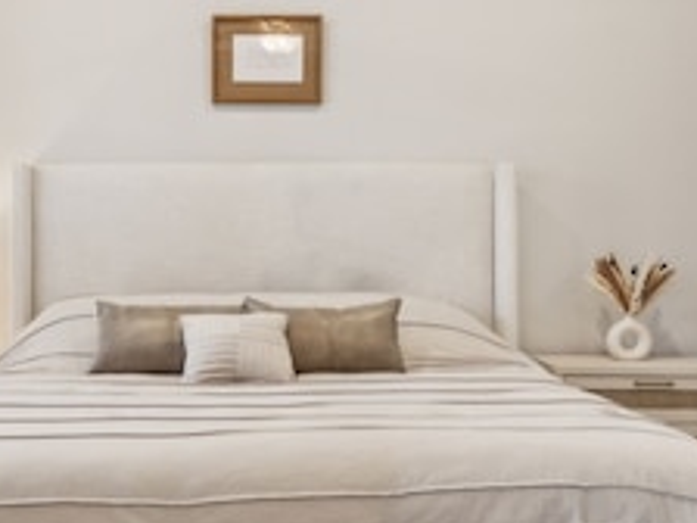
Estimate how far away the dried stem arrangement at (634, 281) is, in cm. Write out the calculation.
Edge pixels: (591, 275), (675, 275)
Physical span ≈ 34.3 cm
Span in the image = 675 − 591 = 84 px
Focal length ≈ 1010 px
Distance from the camera = focal length × physical span / span in the image = 1010 × 34.3 / 84 = 412.4 cm
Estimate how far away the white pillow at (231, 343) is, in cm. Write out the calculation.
Edge pixels: (183, 349), (289, 347)
Physical span ≈ 32.6 cm
Span in the image = √((289 − 183)² + (349 − 347)²) = 106 px
Distance from the camera = focal length × physical span / span in the image = 1010 × 32.6 / 106 = 310.6 cm
